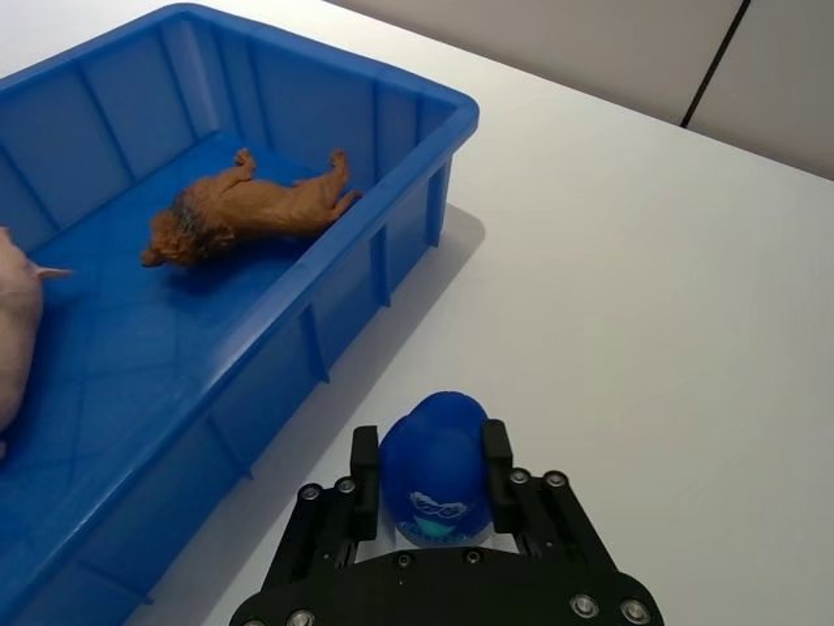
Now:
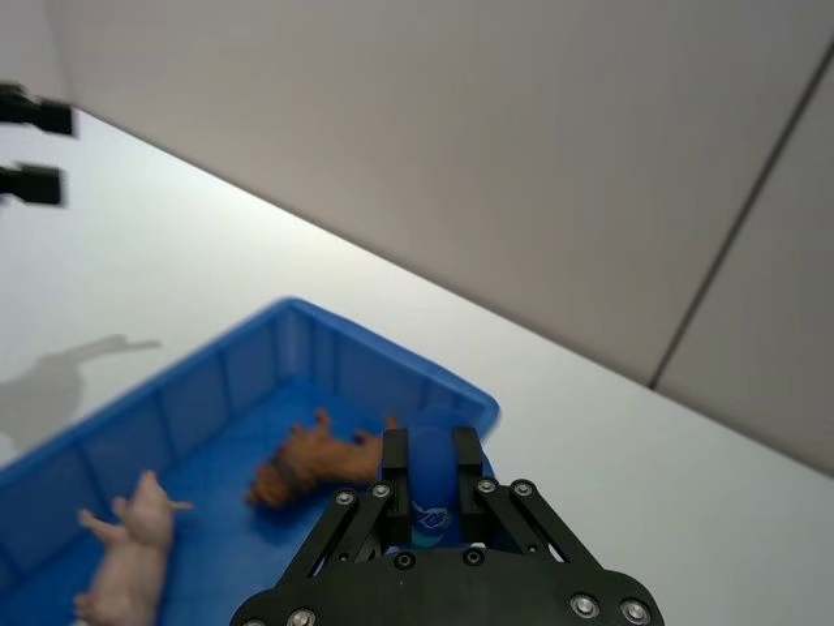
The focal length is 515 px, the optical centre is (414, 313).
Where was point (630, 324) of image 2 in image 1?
[658, 34]
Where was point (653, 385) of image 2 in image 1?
[684, 122]
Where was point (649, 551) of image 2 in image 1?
[680, 297]
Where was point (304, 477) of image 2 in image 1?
[216, 225]
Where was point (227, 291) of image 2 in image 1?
hidden
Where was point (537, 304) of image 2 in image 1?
[534, 31]
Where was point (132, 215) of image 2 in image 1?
out of view
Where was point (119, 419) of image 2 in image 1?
out of view
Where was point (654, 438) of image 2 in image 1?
[686, 178]
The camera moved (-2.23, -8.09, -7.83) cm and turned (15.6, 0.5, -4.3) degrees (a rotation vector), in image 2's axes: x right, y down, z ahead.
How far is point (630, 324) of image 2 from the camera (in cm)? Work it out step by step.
In image 1: (658, 34)
Lens distortion: small
Without the rotation = (658, 34) rotated by (-15.6, -0.5, 4.3) degrees = (643, 212)
Parallax in y = 212 - 324 = -112 px
Pixels from centre = 212 - 313 = -101 px
Depth = (focal length * move down - pixels from centre * move ahead) / parallax = (515 * (-8.09) - (-101) * (-7.83)) / (-112) = (-4166.35 - 790.83) / (-112) = -4957.18 / (-112) = 44.3 cm
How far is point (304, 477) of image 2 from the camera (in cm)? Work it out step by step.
In image 1: (216, 225)
Lens distortion: small
Without the rotation = (216, 225) rotated by (-15.6, -0.5, 4.3) degrees = (215, 351)
Parallax in y = 351 - 477 = -126 px
Pixels from centre = 351 - 313 = 38 px
Depth = (focal length * move down - pixels from centre * move ahead) / parallax = (515 * (-8.09) - 38 * (-7.83)) / (-126) = (-4166.35 - (-297.54)) / (-126) = -3868.81 / (-126) = 30.7 cm
